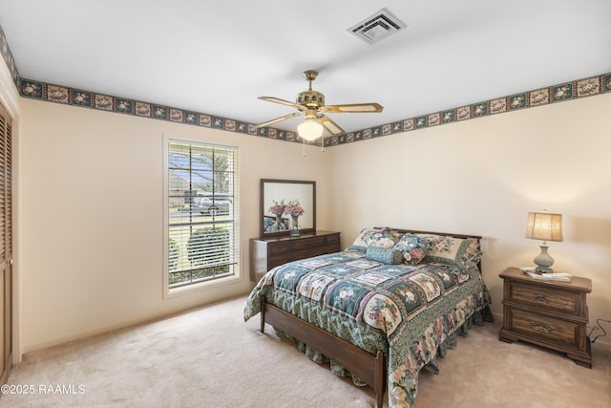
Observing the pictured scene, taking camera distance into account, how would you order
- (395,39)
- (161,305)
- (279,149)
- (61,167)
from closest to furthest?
(395,39) → (61,167) → (161,305) → (279,149)

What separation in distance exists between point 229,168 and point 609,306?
4.59m

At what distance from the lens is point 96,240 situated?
302cm

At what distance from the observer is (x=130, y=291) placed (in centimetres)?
323

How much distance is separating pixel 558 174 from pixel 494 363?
6.73 feet

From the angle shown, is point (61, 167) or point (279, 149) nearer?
point (61, 167)

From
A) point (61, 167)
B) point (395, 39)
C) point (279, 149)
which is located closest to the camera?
point (395, 39)

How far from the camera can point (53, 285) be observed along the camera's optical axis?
2.79 meters

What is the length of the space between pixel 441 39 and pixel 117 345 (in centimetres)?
397

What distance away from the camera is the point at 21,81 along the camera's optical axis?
2.62m

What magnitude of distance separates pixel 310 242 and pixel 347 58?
9.32ft

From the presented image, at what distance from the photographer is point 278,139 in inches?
181

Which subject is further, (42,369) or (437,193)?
(437,193)

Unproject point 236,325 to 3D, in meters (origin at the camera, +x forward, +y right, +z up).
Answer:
(3.18, -0.80, -1.40)

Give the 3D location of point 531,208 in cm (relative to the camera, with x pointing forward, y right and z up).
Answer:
(308, 253, -5)

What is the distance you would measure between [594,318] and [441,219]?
1721mm

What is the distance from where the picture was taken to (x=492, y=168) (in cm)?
335

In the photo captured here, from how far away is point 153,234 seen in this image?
340cm

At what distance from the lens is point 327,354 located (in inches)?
90.0

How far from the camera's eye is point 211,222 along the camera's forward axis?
13.0 feet

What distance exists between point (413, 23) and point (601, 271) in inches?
117

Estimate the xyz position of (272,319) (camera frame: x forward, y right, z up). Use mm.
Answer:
(2871, -343, -1204)

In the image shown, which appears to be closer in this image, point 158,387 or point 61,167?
point 158,387
